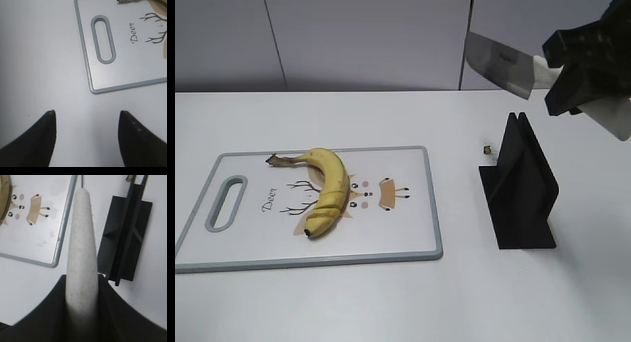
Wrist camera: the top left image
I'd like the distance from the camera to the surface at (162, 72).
In camera coordinates, the surface at (162, 72) has a depth of 343 millimetres.

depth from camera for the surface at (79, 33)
The surface at (79, 33) has a depth from the camera of 376 millimetres.

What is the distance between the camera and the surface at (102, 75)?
The surface at (102, 75) sits 354 millimetres from the camera.

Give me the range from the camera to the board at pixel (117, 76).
In camera coordinates, the board at pixel (117, 76) has a depth of 350 millimetres.

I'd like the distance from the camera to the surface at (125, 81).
Judging by eye, the surface at (125, 81) is 347 millimetres from the camera.

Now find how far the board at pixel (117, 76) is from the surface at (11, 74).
As the crow flies, the surface at (11, 74) to the board at pixel (117, 76) is 231 millimetres.

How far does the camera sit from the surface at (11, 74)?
The z-distance from the camera to the surface at (11, 74) is 376 millimetres.

